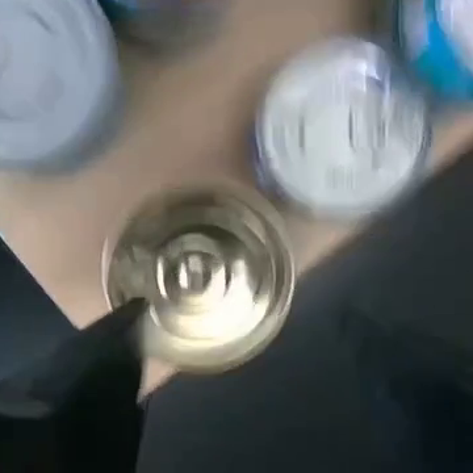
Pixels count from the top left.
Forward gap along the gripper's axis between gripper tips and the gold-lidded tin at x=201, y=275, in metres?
roughly 0.074 m
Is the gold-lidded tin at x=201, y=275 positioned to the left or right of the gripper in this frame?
left
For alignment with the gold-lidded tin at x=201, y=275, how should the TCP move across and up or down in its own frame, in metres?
0.012 m left, then 0.023 m down
